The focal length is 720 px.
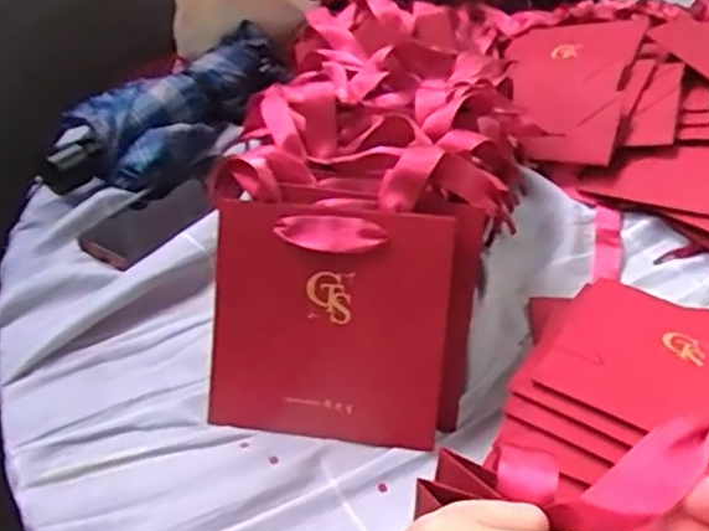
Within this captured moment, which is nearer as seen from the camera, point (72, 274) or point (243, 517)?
point (243, 517)

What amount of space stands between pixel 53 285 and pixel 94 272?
0.031 metres

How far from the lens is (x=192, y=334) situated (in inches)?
19.93

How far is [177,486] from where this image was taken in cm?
41.5

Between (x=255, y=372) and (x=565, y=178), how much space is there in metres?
0.378

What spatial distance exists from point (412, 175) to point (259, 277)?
110mm

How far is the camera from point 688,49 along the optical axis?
0.710 metres

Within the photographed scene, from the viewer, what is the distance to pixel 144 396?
465 millimetres

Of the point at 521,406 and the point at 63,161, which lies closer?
the point at 521,406

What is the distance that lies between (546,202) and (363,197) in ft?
0.826

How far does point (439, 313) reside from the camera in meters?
0.416

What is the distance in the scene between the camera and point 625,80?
0.668 meters

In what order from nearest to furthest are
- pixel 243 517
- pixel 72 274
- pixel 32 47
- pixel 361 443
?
pixel 243 517
pixel 361 443
pixel 72 274
pixel 32 47

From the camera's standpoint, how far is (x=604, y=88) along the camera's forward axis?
66.6cm

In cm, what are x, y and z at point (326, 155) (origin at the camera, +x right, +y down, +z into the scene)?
(-1.8, -7.0, 46.0)

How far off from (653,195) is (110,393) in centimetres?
46.0

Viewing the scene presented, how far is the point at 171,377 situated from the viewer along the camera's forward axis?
18.79 inches

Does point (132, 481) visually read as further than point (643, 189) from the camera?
No

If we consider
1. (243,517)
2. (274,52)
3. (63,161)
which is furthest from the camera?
(274,52)

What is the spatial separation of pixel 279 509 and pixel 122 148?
0.367 m

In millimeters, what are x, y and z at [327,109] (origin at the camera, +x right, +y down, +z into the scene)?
(-17, -100, 464)

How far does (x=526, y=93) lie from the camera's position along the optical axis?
69.6 cm

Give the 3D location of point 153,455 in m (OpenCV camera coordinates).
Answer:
(-0.121, 0.114, 0.432)
